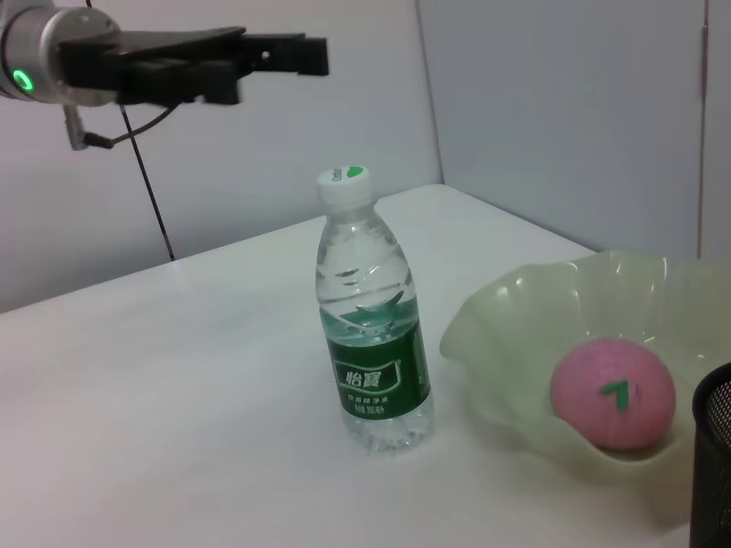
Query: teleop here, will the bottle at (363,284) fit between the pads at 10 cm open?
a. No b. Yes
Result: b
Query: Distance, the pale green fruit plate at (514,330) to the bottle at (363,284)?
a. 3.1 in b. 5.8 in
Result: b
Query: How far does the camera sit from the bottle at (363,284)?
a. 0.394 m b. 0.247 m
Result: a
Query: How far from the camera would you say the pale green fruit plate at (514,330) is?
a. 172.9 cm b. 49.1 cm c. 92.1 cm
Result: b
